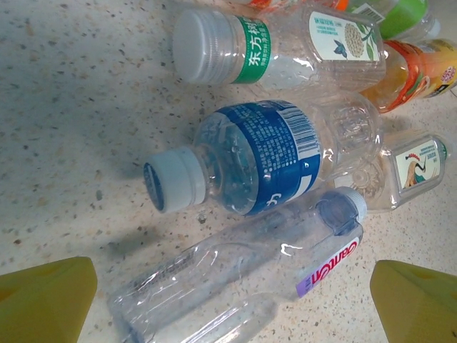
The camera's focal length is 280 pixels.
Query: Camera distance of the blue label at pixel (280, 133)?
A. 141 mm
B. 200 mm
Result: A.
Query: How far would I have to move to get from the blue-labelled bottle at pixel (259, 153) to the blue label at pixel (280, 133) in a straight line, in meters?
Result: 0.017 m.
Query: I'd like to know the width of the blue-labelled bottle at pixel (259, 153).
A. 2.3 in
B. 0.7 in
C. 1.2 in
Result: A.
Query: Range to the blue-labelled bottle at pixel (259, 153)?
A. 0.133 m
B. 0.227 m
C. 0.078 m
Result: A.
